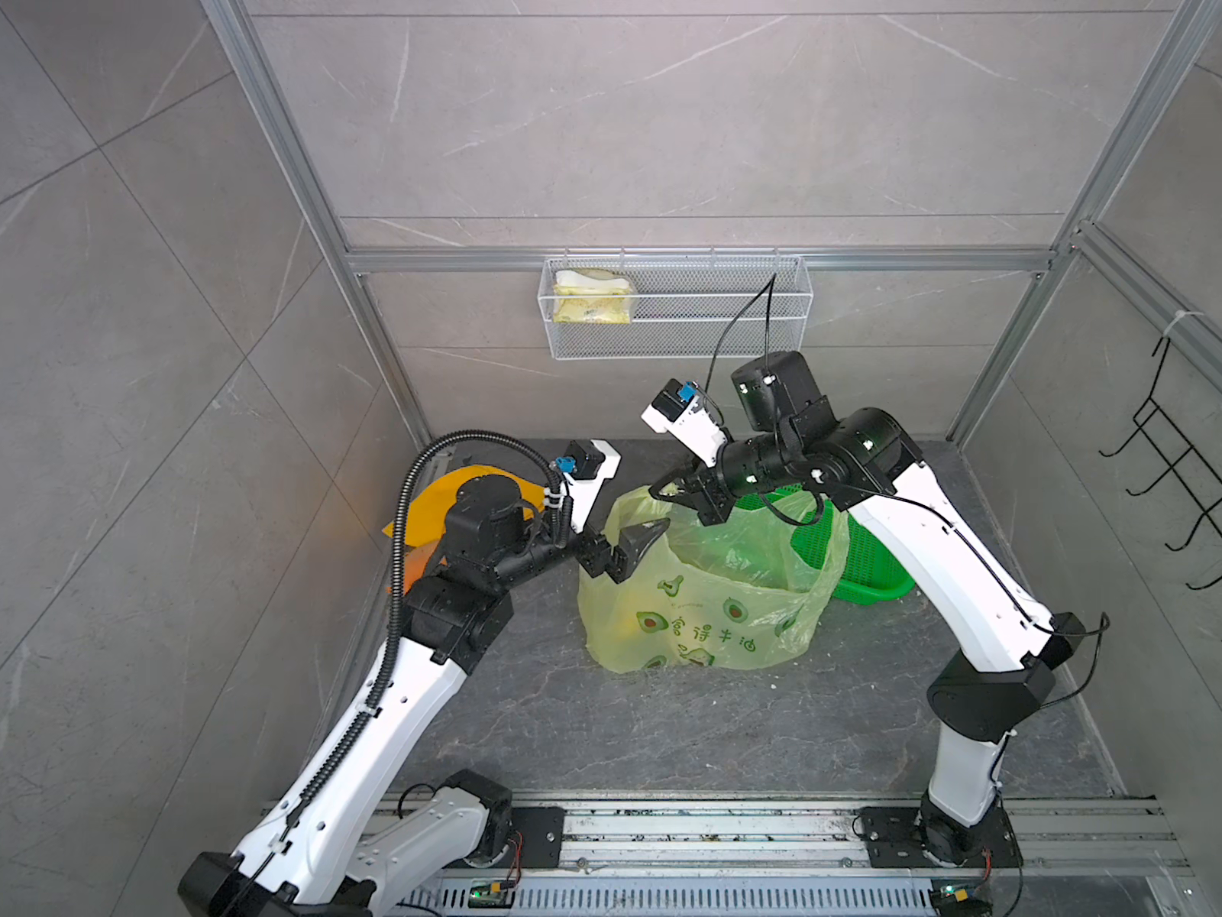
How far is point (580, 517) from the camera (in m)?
0.565
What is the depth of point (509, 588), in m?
0.549
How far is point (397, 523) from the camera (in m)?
0.471
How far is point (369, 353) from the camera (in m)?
1.054
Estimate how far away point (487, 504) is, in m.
0.489
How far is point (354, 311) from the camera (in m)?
0.985
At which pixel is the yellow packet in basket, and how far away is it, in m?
(572, 303), 0.880 m
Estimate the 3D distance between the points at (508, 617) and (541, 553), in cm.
6.9
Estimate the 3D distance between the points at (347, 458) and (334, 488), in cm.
6.5
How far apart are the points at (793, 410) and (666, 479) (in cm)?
17.9
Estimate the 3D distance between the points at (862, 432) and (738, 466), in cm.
13.2
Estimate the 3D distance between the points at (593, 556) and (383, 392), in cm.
76.1
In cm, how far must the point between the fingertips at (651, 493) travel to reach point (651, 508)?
2.0
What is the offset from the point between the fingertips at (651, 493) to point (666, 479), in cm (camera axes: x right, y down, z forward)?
1.7, -1.6, -3.4
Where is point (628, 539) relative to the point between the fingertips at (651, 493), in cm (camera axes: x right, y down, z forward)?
-2.1, 4.6, -9.0
